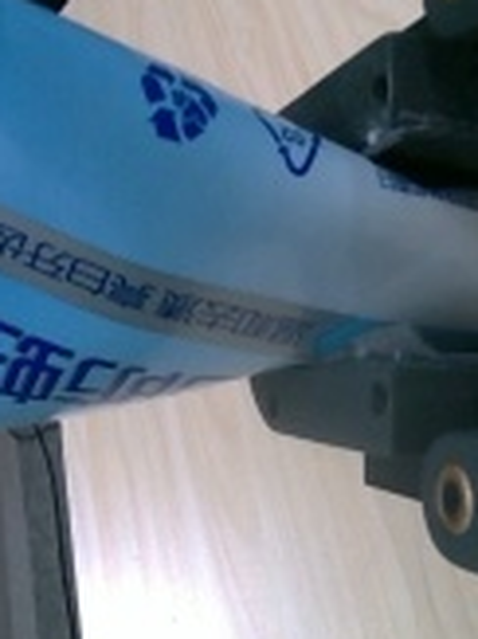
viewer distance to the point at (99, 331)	0.07 m
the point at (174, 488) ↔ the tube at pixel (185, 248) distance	0.29 m
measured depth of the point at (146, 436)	0.38 m
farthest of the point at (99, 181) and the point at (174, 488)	the point at (174, 488)
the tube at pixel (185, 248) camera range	0.07 m
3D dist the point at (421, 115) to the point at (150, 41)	0.43 m
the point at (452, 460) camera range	0.07 m
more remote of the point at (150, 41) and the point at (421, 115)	the point at (150, 41)
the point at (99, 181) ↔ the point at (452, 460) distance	0.04 m
